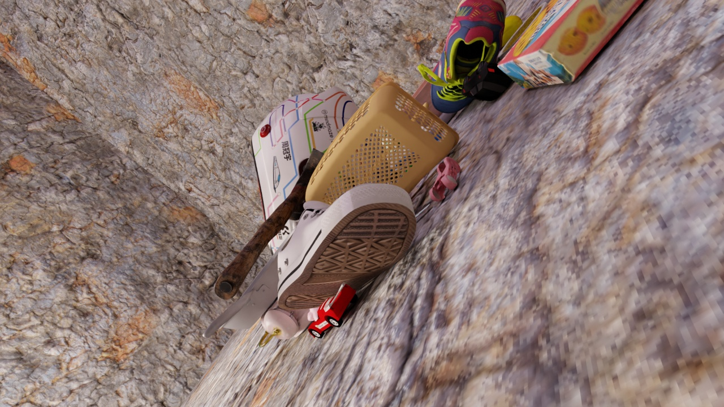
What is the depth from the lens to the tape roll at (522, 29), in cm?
73.4
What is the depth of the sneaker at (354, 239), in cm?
53.9
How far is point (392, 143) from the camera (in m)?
0.615
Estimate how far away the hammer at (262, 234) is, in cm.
67.5
